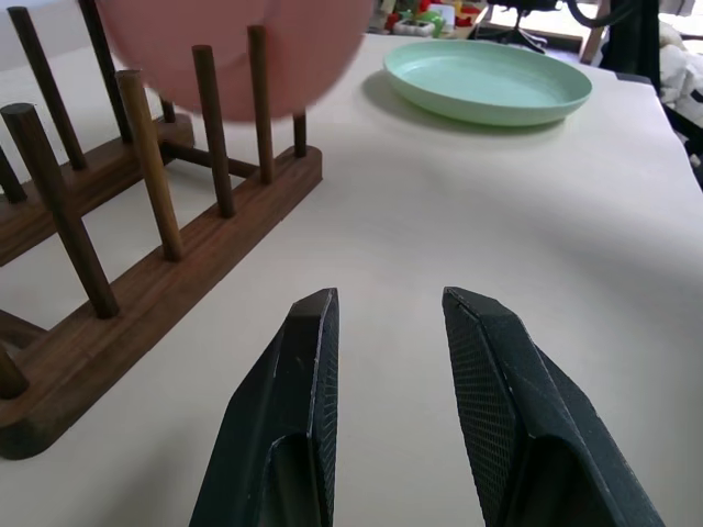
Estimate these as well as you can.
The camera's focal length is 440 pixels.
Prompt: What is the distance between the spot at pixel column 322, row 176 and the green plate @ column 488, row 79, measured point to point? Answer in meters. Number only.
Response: 0.269

